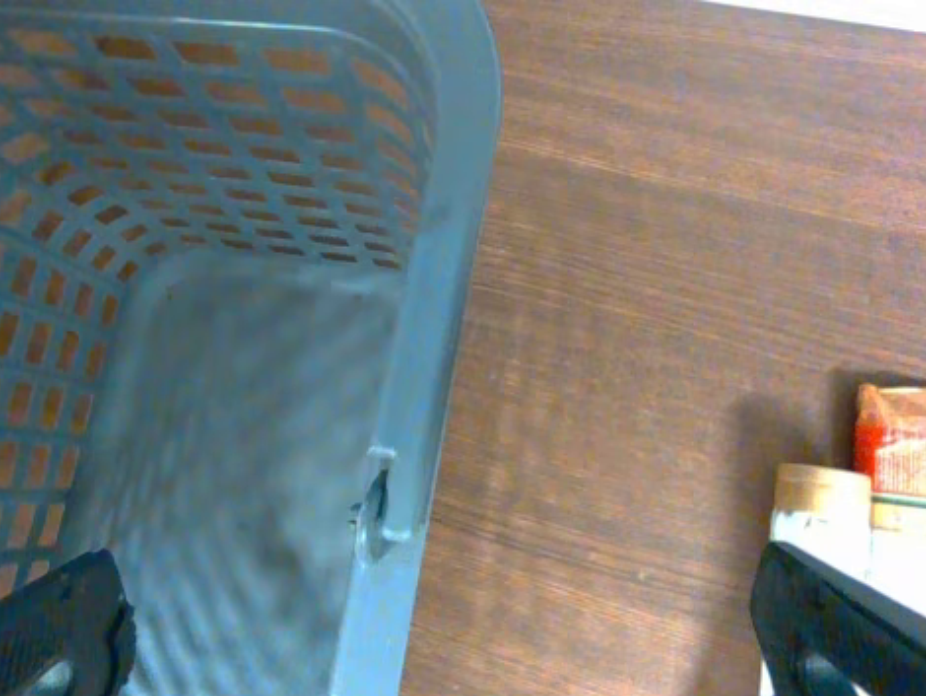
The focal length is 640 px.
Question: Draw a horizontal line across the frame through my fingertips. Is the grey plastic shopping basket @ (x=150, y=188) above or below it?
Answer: above

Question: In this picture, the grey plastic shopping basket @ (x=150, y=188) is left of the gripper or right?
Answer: left

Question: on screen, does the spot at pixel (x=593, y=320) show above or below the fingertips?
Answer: above

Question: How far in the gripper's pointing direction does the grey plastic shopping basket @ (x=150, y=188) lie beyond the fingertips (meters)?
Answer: 0.289

